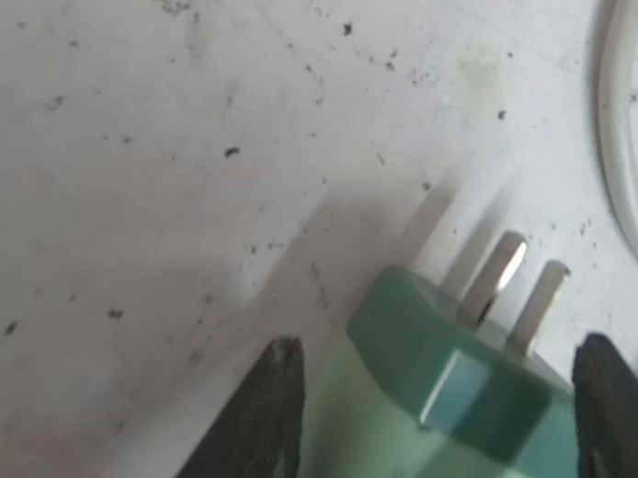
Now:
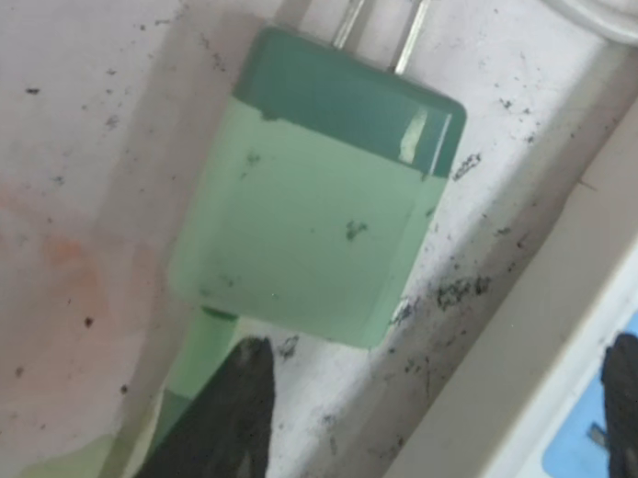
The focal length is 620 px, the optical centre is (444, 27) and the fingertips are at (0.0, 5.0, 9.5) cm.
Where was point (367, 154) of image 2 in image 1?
[499, 467]
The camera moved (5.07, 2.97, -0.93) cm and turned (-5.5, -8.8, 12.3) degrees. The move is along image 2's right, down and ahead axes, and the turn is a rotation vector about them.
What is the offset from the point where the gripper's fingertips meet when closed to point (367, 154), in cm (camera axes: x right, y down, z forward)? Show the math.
Match in image 1: (499, 467)
Lens distortion: small
Corrected for the turn = (499, 467) rotated by (5.5, 8.8, -12.3) degrees = (675, 366)
Disparity in x = 675 − 367 = 308 px
Pixels from centre = 675 − 444 = 231 px
Depth = (focal length × move right − pixels from centre × move ahead) ÷ disparity = (620 × 5.07 − 231 × (-0.93)) ÷ 308 = (3143.4 − (-214.83)) ÷ 308 = 3358.23 ÷ 308 = 10.9 cm
Right of the camera = (x − centre x) × depth ÷ focal length = (367 − 444) × 10.9 ÷ 620 = -1.4 cm
Down from the camera = (y − centre y) × depth ÷ focal length = (154 − 27) × 10.9 ÷ 620 = 2.2 cm
Offset = (right, down, depth) − fingertips = (-1.4, 2.2, 10.9) − (0.0, 5.0, 9.5) = (-1.4, -2.8, 1.4) cm
Between the fingers? no
